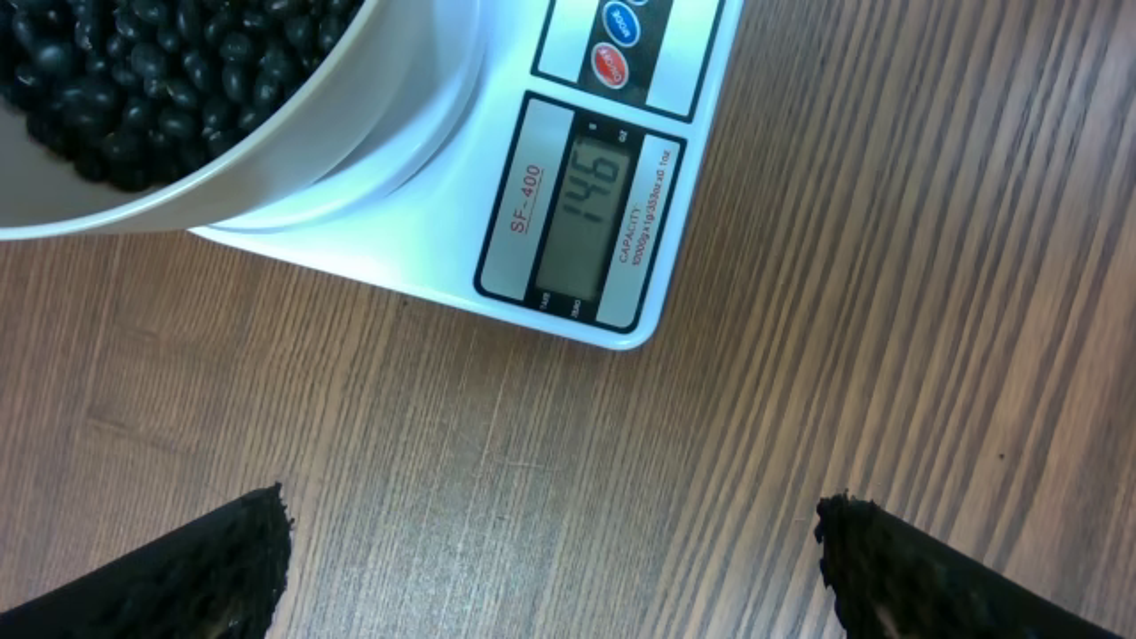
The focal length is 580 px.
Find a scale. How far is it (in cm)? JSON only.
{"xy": [503, 206], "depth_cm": 18.6}
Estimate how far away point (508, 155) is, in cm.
18.5
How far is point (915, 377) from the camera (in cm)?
20.4
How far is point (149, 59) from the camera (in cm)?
15.1
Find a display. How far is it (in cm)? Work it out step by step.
Location: (586, 212)
Opposite edges: (564, 293), (606, 145)
Size in the image = sqrt((606 - 564)^2 + (293 - 145)^2) = 154 px
Actual size: about 5.0 cm
Distance = focal length * actual size / size in the image = 580 * 5.0 / 154 = 18.8 cm
